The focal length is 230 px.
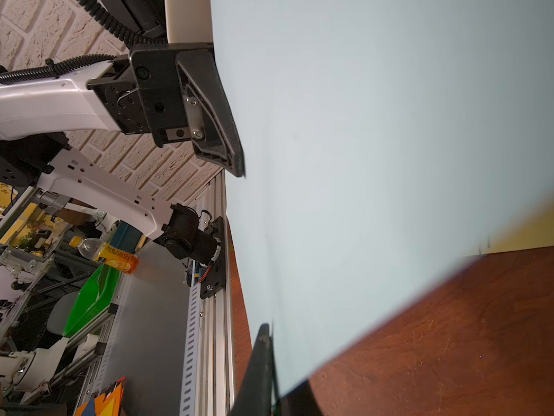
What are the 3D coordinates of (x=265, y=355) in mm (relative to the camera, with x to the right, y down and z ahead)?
(-4, 44, 75)

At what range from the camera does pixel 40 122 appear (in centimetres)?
27.2

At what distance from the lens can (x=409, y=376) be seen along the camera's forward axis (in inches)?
9.50

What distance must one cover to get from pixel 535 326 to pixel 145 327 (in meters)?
0.73

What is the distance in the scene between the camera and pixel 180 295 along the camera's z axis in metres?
0.58

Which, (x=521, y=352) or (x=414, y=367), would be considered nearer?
(x=521, y=352)

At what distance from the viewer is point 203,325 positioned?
0.48m

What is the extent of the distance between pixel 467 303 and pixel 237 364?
329mm

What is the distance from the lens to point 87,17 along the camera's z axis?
0.50 metres

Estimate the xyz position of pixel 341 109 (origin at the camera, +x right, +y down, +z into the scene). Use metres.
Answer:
(0.012, -0.017, 0.042)

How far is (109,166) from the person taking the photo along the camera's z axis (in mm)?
709

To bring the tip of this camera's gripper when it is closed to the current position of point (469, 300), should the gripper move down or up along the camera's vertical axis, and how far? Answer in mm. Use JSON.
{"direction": "down", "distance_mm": 39}

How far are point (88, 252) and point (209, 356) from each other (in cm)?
57.3

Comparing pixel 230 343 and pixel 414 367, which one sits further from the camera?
pixel 230 343

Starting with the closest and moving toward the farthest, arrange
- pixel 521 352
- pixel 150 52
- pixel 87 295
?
pixel 150 52 → pixel 521 352 → pixel 87 295

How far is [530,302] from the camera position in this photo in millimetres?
213

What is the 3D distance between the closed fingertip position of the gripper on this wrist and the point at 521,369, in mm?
243

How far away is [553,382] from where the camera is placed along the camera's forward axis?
0.19 m

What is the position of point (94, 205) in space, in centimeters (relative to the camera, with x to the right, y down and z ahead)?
(-31.8, -0.4, 40.5)

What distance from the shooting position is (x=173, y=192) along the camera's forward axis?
0.81 metres

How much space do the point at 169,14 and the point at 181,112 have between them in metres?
0.06

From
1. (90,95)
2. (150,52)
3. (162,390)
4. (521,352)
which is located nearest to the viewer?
(150,52)

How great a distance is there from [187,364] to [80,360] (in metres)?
0.49

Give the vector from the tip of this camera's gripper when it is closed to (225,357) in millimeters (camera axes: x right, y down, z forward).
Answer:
(-88, 189, 307)

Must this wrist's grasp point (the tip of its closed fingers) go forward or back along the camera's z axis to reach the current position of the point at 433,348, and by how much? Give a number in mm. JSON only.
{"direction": "forward", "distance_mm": 143}

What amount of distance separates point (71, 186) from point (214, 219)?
32.2cm

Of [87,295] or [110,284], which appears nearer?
[110,284]
